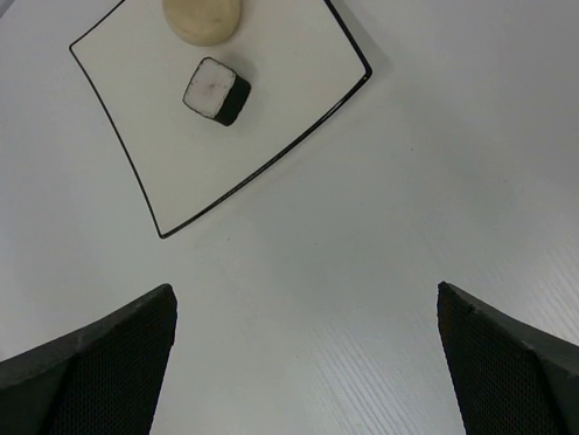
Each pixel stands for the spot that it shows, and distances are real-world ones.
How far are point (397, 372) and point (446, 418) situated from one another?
0.141 feet

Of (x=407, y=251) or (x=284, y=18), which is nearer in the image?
(x=407, y=251)

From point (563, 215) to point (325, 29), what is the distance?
211 millimetres

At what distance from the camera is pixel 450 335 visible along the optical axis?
134 millimetres

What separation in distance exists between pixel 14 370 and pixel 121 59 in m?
0.406

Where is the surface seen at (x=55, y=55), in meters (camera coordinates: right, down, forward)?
(-0.241, -0.167, 0.482)

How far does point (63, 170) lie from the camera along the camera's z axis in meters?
0.467

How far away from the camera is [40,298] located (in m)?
0.471

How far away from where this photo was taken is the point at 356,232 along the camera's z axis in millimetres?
333

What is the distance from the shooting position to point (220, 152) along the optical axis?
0.381 m

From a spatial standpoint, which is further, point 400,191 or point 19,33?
point 19,33

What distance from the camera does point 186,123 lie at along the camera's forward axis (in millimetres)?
397

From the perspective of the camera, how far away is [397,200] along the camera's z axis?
0.322 metres

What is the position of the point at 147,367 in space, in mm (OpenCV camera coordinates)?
(-38, 40, 123)

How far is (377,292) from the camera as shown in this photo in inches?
12.74

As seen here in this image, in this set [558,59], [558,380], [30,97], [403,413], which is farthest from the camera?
[30,97]

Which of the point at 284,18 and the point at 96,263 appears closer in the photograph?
the point at 284,18

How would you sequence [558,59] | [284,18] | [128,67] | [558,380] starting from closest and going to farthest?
[558,380]
[558,59]
[284,18]
[128,67]

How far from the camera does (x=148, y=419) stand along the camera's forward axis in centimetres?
12.3

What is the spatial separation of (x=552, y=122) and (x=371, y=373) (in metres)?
0.207

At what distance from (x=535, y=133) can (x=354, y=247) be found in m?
0.142

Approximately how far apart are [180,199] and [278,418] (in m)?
0.197

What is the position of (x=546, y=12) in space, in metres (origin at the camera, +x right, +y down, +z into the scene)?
(0.166, -0.132, 0.288)
